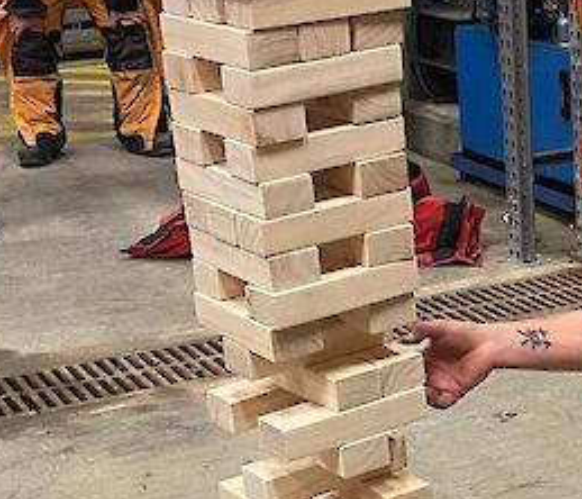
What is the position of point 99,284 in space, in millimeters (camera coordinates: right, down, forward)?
(-622, 112, 4900)

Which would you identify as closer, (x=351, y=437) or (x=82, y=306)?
(x=351, y=437)

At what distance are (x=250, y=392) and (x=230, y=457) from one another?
1.51 meters

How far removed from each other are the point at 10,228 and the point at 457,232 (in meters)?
1.77

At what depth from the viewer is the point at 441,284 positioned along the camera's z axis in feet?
15.2

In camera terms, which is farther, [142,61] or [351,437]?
[142,61]

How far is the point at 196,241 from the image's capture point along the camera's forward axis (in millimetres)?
2039

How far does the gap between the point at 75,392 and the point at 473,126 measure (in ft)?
7.40

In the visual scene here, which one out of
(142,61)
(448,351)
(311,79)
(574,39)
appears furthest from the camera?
(142,61)

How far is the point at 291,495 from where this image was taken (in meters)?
1.99

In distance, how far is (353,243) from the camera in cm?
196

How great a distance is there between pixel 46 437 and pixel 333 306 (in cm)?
199

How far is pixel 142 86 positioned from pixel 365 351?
15.6 ft

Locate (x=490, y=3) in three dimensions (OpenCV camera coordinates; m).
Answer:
(0.75, -0.93, 5.47)

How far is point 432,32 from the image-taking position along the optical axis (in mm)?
6366

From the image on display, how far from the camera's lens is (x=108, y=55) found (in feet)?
21.6

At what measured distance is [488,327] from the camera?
227cm

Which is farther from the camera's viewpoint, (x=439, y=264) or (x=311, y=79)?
(x=439, y=264)

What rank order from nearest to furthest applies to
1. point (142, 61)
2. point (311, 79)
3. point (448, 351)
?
point (311, 79) < point (448, 351) < point (142, 61)

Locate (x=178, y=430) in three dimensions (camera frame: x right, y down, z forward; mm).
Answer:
(-276, 447, 3705)

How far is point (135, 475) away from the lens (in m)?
3.48

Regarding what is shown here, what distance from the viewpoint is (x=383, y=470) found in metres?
2.04

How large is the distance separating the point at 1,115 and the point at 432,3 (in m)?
2.55
